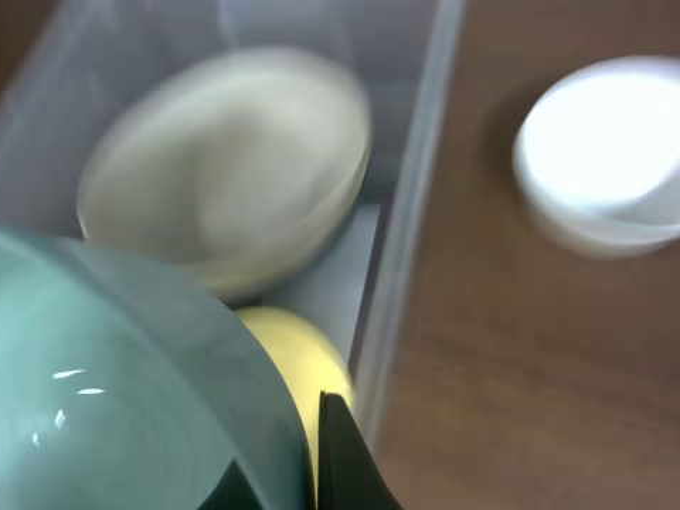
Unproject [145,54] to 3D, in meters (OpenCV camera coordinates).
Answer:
(-0.164, -0.169, 0.370)

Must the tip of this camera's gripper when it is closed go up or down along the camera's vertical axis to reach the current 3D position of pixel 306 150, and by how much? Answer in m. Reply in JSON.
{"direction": "up", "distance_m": 0.113}

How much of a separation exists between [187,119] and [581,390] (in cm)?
33.1

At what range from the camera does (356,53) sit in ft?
1.187

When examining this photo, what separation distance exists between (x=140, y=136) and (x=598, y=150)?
1.094 ft

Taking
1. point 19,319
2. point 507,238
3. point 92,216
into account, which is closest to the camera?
point 19,319

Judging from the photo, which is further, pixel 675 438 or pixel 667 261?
pixel 667 261

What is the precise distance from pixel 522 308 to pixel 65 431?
0.265m

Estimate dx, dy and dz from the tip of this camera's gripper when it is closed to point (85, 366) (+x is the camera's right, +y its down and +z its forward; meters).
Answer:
(-0.065, -0.002, 0.033)

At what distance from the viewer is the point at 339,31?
34.3cm

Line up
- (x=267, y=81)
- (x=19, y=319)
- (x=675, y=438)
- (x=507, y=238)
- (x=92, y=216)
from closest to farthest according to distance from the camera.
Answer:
(x=19, y=319) < (x=675, y=438) < (x=92, y=216) < (x=507, y=238) < (x=267, y=81)

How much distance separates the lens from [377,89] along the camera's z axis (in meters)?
0.398

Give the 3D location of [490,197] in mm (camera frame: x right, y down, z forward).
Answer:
(108, -42, 345)

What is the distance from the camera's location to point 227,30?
0.360 m

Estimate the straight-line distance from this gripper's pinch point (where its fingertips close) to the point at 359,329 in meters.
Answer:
0.223

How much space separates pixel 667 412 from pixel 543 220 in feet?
0.431

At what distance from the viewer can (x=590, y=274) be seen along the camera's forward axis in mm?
308

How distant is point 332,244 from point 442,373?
120 mm

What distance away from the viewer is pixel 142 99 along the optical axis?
386mm

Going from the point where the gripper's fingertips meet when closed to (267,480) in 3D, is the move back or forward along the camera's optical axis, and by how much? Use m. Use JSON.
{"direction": "back", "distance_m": 0.032}

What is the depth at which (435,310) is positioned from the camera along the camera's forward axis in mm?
314

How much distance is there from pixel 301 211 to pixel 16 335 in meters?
0.225

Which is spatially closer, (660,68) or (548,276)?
(548,276)

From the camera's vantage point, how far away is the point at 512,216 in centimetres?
33.5

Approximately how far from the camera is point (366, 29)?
0.340 meters

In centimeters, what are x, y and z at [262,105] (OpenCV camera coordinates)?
(-6.1, -11.8, 35.6)

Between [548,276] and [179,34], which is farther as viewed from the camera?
[179,34]
